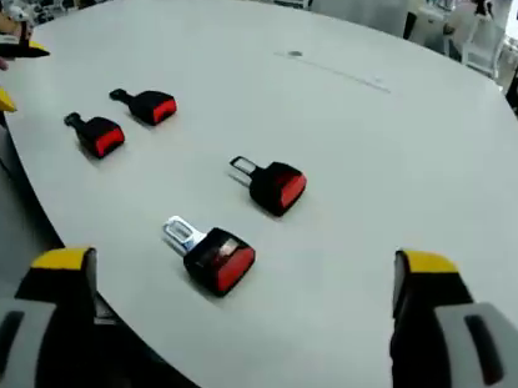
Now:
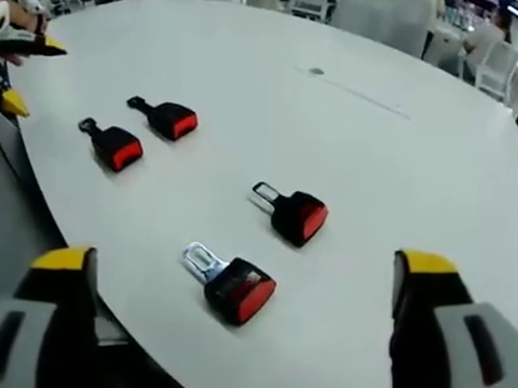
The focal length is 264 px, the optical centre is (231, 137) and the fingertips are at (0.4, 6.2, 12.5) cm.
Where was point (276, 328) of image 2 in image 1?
[258, 297]
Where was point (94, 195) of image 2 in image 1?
[79, 182]
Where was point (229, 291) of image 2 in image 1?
[208, 261]
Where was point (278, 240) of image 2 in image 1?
[258, 210]
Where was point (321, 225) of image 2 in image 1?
[300, 193]
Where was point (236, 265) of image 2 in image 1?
[214, 234]
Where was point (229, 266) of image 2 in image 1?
[207, 236]
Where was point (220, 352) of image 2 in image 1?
[203, 324]
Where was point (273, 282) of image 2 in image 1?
[252, 250]
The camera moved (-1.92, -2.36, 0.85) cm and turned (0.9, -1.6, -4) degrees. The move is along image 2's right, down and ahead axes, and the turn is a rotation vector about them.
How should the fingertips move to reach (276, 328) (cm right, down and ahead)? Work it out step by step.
Match in image 1: (258, 297)
Lens distortion: too large to triangulate
Depth ≈ 18.3 cm
Right of the camera ≈ 3.9 cm
Down from the camera ≈ 16.6 cm
From the fingertips = (right, down, depth) - fingertips = (3.9, 16.6, 18.3) - (0.4, 6.2, 12.5) = (3.5, 10.4, 5.8) cm
Between the fingers? no
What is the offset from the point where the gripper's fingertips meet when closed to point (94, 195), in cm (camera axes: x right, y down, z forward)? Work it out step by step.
Match in image 1: (79, 182)
Lens distortion: too large to triangulate
Depth ≈ 28.7 cm
Right of the camera ≈ -16.8 cm
Down from the camera ≈ 7.1 cm
From the fingertips = (right, down, depth) - fingertips = (-16.8, 7.1, 28.7) - (0.4, 6.2, 12.5) = (-17.2, 0.9, 16.2) cm
Between the fingers? no
